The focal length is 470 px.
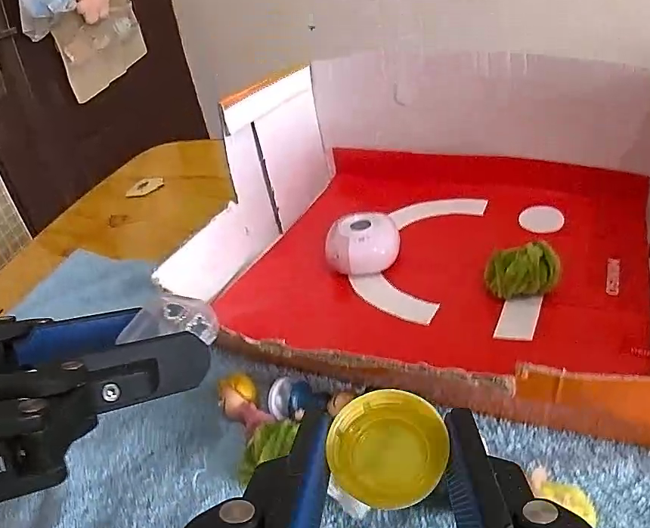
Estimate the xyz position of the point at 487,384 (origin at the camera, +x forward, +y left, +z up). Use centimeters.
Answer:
(14.7, -5.5, -4.0)

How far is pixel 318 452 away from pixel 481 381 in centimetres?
7.5

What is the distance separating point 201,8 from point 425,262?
1526 mm

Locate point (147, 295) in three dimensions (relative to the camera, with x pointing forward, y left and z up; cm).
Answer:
(32.8, 13.2, -2.1)

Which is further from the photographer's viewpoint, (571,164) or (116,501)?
(571,164)

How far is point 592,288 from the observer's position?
23.4cm

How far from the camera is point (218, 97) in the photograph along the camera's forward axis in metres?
1.636

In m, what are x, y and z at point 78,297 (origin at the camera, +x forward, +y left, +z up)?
(0.356, 0.209, -0.024)

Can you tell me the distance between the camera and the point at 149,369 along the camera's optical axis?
0.434 ft

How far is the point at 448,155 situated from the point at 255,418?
0.793 feet

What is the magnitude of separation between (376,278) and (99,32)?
1.356 m

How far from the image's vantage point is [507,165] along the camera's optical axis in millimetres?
323

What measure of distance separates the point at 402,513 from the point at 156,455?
0.129 m

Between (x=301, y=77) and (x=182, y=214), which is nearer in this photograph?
(x=301, y=77)

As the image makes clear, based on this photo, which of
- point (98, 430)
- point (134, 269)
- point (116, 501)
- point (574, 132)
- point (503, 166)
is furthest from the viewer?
point (134, 269)

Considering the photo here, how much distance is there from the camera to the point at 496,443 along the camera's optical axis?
0.590 ft

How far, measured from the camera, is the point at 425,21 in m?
1.155

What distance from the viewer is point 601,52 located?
975mm

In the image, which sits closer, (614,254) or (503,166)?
(614,254)

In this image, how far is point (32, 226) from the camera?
113.4 centimetres

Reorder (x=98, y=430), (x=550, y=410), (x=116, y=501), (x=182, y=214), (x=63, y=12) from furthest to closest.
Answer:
(x=63, y=12), (x=182, y=214), (x=98, y=430), (x=116, y=501), (x=550, y=410)

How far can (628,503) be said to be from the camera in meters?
0.137

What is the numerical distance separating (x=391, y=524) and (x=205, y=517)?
0.115 meters
